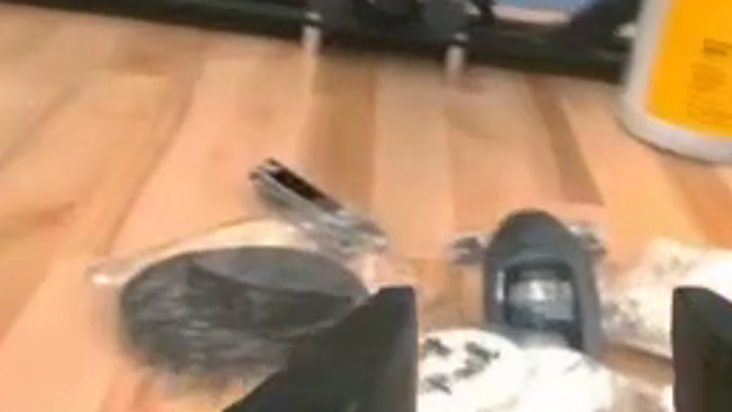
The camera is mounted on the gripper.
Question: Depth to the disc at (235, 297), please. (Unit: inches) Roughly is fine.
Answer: Approx. 15 inches

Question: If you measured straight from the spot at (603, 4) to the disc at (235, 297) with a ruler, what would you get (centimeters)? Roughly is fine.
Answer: Approx. 43 centimeters

